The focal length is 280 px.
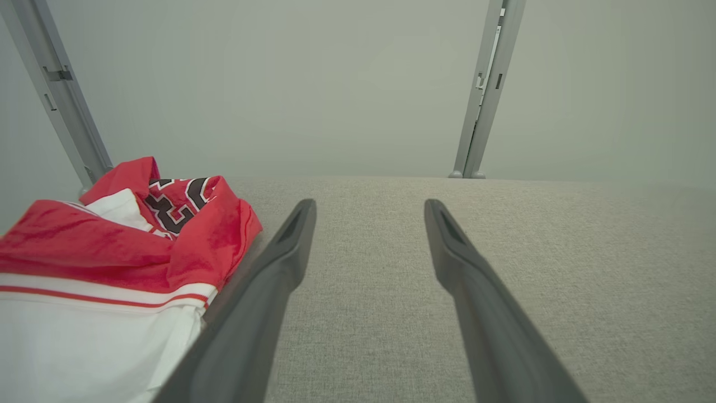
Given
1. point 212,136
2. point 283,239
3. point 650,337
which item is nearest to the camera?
point 283,239

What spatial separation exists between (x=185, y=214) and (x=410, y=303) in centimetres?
24.8

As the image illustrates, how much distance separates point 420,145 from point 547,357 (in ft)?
2.31

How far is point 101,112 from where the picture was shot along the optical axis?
66.4 cm

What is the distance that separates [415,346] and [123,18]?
82.1 cm

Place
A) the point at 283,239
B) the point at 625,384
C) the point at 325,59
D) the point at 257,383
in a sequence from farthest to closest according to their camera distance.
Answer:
the point at 325,59 > the point at 625,384 > the point at 283,239 > the point at 257,383

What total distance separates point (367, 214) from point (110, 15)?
71.4 cm

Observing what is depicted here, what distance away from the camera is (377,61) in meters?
0.62

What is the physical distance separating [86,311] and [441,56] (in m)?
0.70

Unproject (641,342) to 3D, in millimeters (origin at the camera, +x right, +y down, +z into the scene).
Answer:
(234, 124, 210)

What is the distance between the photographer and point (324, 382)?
18.8cm

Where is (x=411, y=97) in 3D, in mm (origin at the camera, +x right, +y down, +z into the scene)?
(130, -231, 661)

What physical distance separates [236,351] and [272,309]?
0.01 metres

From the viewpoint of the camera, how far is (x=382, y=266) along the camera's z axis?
0.28 metres

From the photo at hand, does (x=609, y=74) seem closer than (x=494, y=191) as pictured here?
No

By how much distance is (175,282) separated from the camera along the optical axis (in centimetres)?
20.0

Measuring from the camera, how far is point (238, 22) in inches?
22.63

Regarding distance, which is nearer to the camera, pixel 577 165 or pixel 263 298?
pixel 263 298

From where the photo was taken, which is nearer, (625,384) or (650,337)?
(625,384)

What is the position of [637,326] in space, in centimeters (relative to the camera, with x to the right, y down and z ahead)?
(24.1, 11.6, 22.2)

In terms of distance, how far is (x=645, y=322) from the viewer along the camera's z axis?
0.23m

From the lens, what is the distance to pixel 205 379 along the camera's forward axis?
5.1 cm

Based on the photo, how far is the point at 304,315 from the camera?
230 mm
